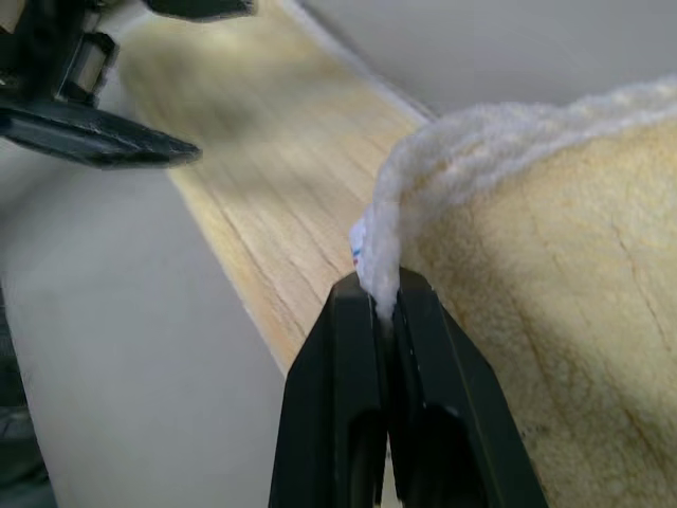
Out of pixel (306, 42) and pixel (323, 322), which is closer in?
pixel (323, 322)

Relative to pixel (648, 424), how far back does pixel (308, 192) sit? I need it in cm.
around 10.0 centimetres

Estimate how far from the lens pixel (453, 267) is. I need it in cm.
around 10.2 centimetres

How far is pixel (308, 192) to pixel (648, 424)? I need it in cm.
around 13.7 centimetres

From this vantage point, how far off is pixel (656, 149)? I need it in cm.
around 10.6 centimetres

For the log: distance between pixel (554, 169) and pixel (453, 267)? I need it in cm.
around 3.9 centimetres

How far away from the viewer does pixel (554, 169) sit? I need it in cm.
around 10.9 centimetres

